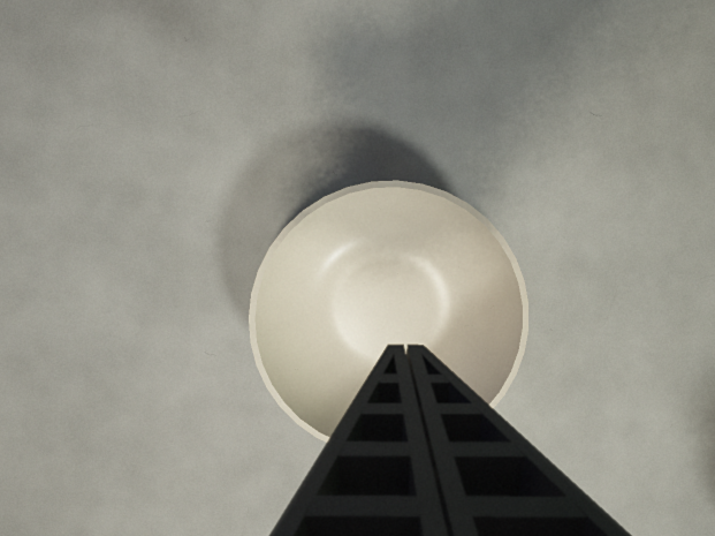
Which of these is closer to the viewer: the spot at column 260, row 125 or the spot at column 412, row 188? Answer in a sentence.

Pretty sure it's the spot at column 412, row 188.

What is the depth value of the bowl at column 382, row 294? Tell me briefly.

Depth: 211 mm.

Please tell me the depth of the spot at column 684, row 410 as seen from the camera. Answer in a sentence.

The camera is 225 mm from the spot at column 684, row 410.

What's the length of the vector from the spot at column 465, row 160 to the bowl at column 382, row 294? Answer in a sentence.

My estimate is 86 mm.

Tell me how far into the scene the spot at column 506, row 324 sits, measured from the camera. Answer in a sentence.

It's roughly 193 mm from the lens.

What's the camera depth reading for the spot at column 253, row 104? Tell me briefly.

Looks like 204 mm.

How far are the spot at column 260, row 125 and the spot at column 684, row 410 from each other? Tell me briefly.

About 294 mm, straight-line.

